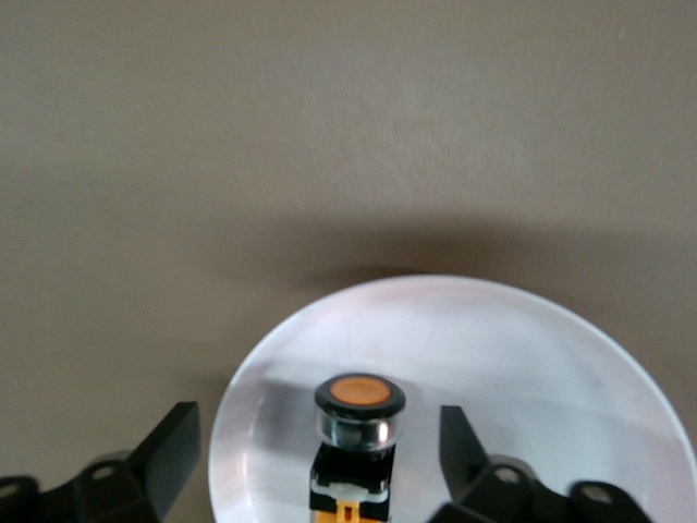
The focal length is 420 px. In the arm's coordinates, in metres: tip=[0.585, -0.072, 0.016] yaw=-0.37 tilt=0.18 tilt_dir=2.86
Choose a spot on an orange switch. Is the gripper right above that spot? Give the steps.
Orange switch: pixel (358, 437)
Where the gripper would land: (323, 416)
Gap right in the image ≈ 0.016 m
Gap up in the image ≈ 0.001 m
Image right, in the arm's axes = (cos(yaw), sin(yaw)) = (cos(-0.37), sin(-0.37)) = (0.932, -0.362)
Image up, in the arm's axes = (-sin(yaw), cos(yaw)) = (0.362, 0.932)
Move = gap right × image right + gap up × image up = 0.016 × (0.932, -0.362) + 0.001 × (0.362, 0.932) = (0.015, -0.005) m
Target = tip + move = (0.585, -0.072) + (0.015, -0.005) = (0.600, -0.077) m
Distance to move = √(0.015² + (-0.005)²) = 0.016 m
Lined up (within 0.02 m)? 0.016 < 0.02, so yes
